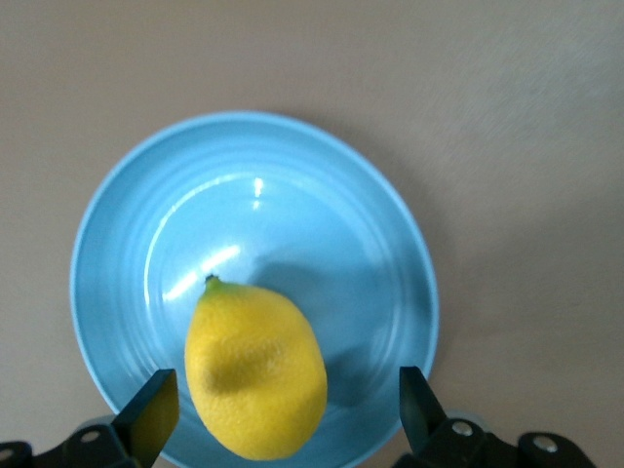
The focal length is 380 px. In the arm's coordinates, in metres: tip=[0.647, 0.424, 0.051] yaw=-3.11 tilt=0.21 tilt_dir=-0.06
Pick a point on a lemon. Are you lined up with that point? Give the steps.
Lemon: at (254, 370)
Where the gripper would land: (289, 372)
Offset right in the picture ≈ -0.012 m
Offset up in the picture ≈ 0.005 m
Picture right, in the arm's axes = (cos(yaw), sin(yaw)) = (cos(-3.11), sin(-3.11)) = (-1.000, -0.032)
Picture up, in the arm's axes = (-sin(yaw), cos(yaw)) = (0.032, -1.000)
Move = offset right * picture right + offset up * picture up = -0.012 * (-1.000, -0.032) + 0.005 * (0.032, -1.000) = (0.012, -0.005) m
Target = tip + move = (0.647, 0.424) + (0.012, -0.005) = (0.659, 0.419) m
Length of the move = sqrt(0.012^2 + (-0.005)^2) = 0.013 m
Lined up (within 0.02 m)? 0.013 < 0.02, so yes
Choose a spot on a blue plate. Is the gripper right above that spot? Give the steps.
Blue plate: at (293, 196)
Where the gripper would land: (289, 372)
Offset right in the picture ≈ -0.007 m
Offset up in the picture ≈ 0.076 m
Picture right, in the arm's axes = (cos(yaw), sin(yaw)) = (cos(-3.11), sin(-3.11)) = (-1.000, -0.032)
Picture up, in the arm's axes = (-sin(yaw), cos(yaw)) = (0.032, -1.000)
Move = offset right * picture right + offset up * picture up = -0.007 * (-1.000, -0.032) + 0.076 * (0.032, -1.000) = (0.009, -0.076) m
Target = tip + move = (0.647, 0.424) + (0.009, -0.076) = (0.656, 0.348) m
Length of the move = sqrt(0.009^2 + (-0.076)^2) = 0.077 m
Lined up (within 0.02 m)? 0.077 >= 0.02, so no
